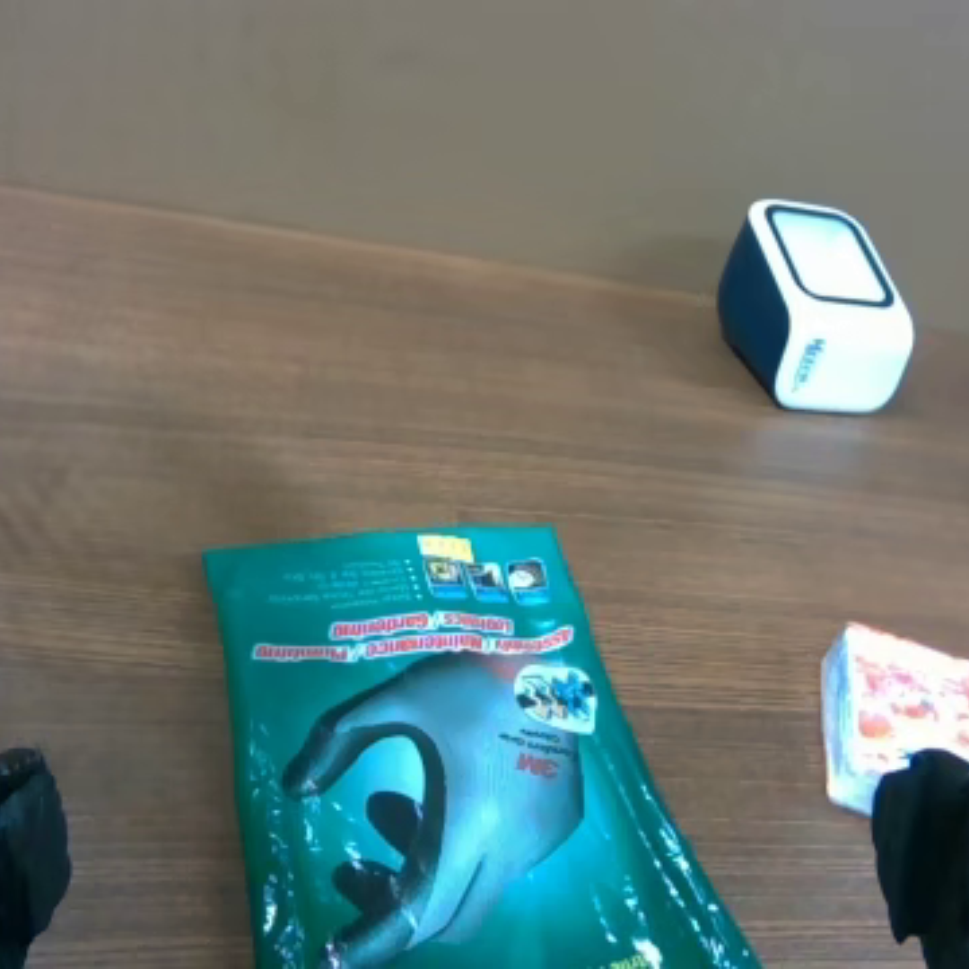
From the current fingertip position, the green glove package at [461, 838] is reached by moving 7 mm to the left, 124 mm down and 105 mm forward.
